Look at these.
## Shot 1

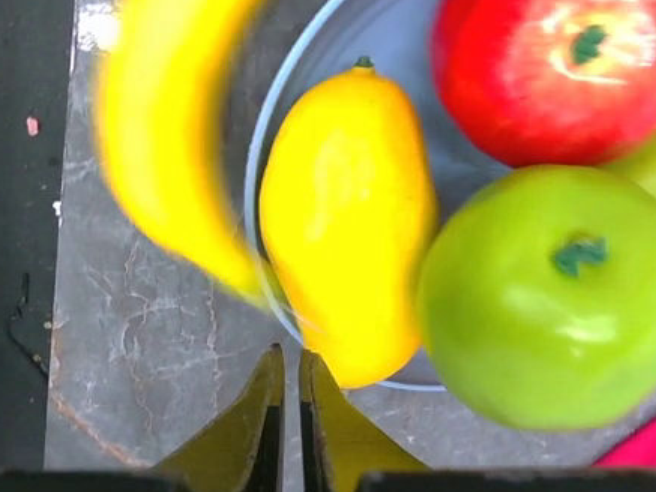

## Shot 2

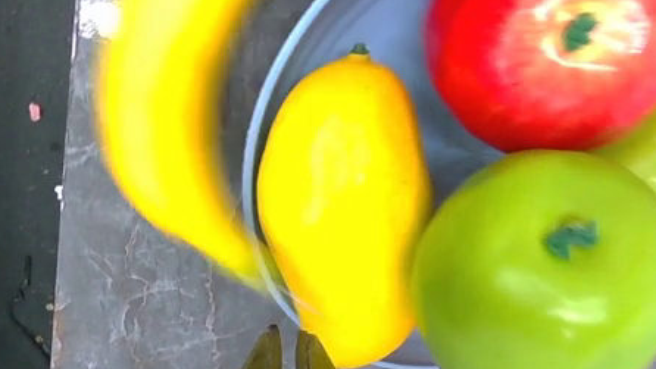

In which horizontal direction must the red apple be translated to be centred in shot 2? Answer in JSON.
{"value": "left"}
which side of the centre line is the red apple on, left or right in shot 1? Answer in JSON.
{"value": "right"}
